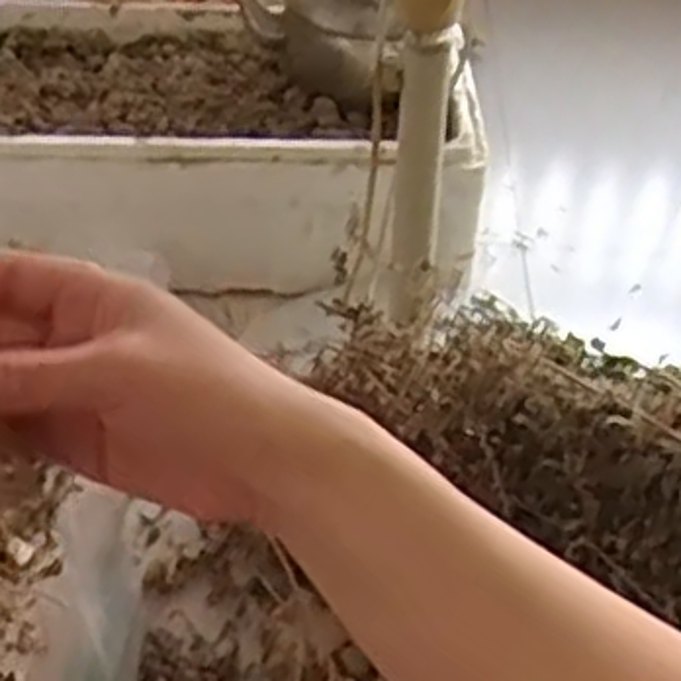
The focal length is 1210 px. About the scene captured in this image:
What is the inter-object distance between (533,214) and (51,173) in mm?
1035

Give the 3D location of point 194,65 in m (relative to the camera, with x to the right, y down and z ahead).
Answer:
(-0.173, -0.327, 1.436)

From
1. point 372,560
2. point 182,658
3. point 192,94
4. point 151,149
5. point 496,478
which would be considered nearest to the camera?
point 372,560

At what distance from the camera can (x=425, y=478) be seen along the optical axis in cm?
42.7

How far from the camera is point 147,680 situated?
982mm

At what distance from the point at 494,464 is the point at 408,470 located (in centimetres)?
50.9

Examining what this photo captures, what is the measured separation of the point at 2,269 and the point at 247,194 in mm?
818

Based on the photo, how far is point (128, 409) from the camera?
0.434m

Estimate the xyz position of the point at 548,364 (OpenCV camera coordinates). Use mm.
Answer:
(154, 18, 892)

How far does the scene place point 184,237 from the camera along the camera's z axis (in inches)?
51.68

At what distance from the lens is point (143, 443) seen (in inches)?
17.36

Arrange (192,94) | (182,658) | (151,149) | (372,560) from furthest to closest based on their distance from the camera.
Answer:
(192,94)
(151,149)
(182,658)
(372,560)

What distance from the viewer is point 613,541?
93.6cm

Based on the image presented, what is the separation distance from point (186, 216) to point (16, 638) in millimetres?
732

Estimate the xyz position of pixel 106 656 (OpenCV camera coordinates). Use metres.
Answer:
(-0.151, 0.205, 0.847)

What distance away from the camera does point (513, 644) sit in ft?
1.298

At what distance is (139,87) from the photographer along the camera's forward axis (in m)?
1.399

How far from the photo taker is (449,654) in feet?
1.334

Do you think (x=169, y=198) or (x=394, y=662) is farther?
(x=169, y=198)

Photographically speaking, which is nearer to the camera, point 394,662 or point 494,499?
point 394,662

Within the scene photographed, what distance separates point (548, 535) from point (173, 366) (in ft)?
1.872

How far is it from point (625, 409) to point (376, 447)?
0.508m
